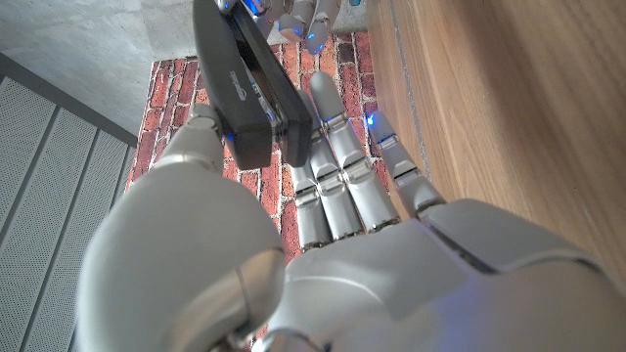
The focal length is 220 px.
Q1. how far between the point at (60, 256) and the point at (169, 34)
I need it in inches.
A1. Approximately 45.6 in.

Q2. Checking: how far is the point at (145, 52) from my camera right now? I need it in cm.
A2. Approximately 93.7 cm.

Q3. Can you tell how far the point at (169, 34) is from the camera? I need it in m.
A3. Approximately 0.869 m.

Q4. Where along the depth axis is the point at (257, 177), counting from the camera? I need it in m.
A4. Approximately 0.680 m.

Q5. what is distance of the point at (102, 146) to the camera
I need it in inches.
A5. Approximately 51.9 in.

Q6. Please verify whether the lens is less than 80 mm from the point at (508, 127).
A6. No.

